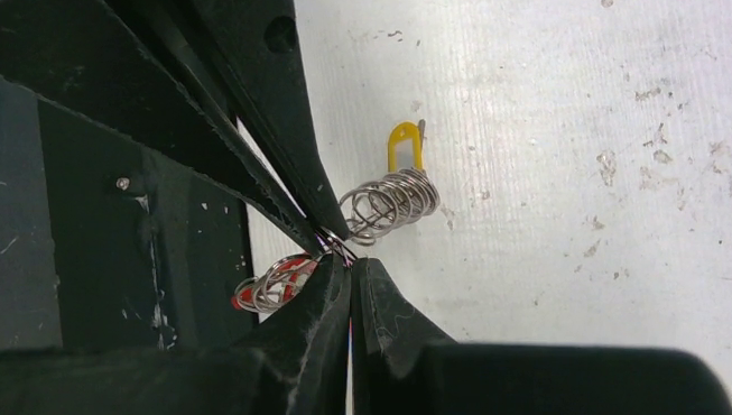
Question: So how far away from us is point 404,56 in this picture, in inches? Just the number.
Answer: 12.1

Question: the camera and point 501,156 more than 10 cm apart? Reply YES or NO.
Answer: YES

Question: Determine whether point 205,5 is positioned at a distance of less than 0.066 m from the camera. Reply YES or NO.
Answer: NO

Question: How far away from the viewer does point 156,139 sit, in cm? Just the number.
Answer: 10.1

